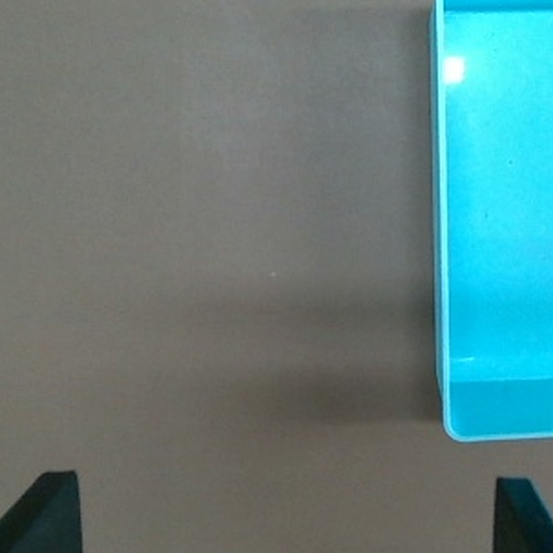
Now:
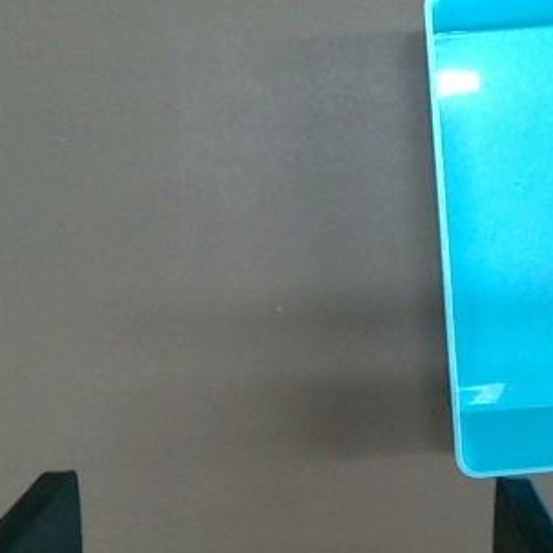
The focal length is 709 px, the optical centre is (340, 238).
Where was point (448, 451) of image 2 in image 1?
[436, 418]
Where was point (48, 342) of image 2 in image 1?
[41, 298]
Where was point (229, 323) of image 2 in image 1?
[223, 287]
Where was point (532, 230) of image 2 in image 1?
[523, 209]
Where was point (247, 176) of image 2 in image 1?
[248, 142]
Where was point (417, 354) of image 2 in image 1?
[406, 325]
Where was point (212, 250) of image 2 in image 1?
[210, 214]
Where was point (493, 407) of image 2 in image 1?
[481, 379]
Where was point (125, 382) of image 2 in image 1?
[117, 341]
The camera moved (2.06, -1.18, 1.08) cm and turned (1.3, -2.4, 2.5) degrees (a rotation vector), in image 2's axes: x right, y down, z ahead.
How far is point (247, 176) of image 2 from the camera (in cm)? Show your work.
Same point in image 1: (248, 142)
Lens distortion: small
With the camera's turn undone = (248, 142) rotated by (-1.3, 2.4, -2.5) degrees = (275, 162)
Parallax in x = 275 - 247 = 28 px
Pixels from centre = 275 - 340 = -65 px
Depth = (focal length * move right - pixels from centre * move ahead) / parallax = (709 * 2.06 - (-65) * 1.08) / 28 = (1460.54 - (-70.2)) / 28 = 1530.74 / 28 = 54.7 cm
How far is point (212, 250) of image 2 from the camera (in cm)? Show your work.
Same point in image 1: (210, 214)
Lens distortion: small
With the camera's turn undone = (210, 214) rotated by (-1.3, 2.4, -2.5) degrees = (240, 235)
Parallax in x = 240 - 212 = 28 px
Pixels from centre = 240 - 340 = -100 px
Depth = (focal length * move right - pixels from centre * move ahead) / parallax = (709 * 2.06 - (-100) * 1.08) / 28 = (1460.54 - (-108)) / 28 = 1568.54 / 28 = 56.0 cm
